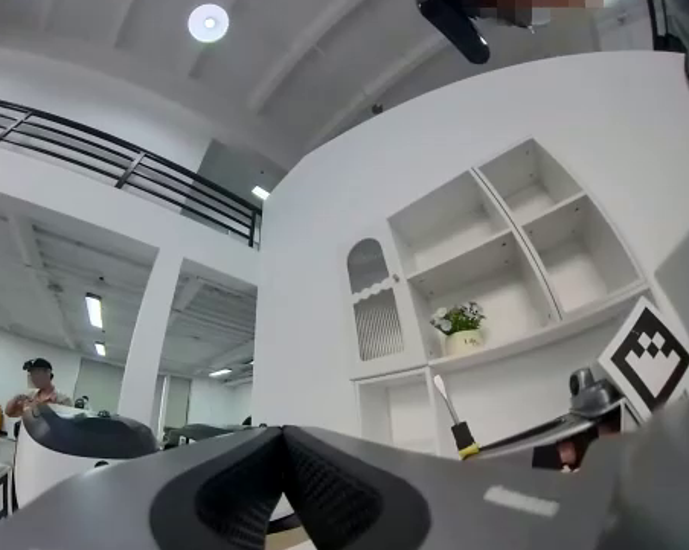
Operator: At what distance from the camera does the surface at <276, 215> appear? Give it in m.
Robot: Close to 2.57 metres.
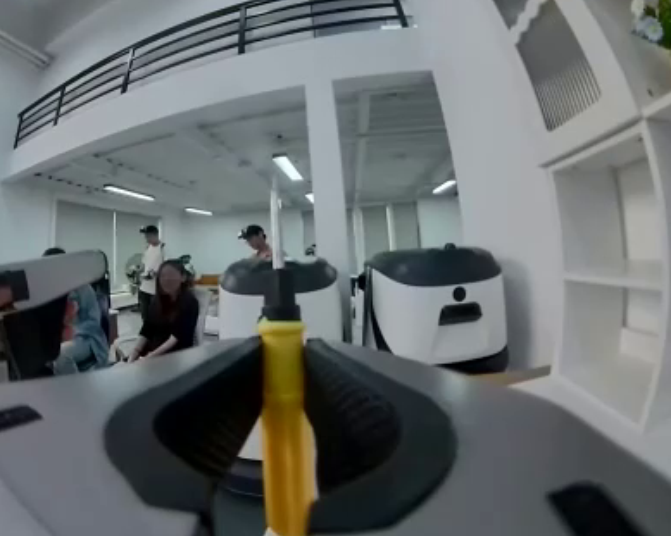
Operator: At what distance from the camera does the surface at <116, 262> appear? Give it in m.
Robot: Close to 4.38 metres.
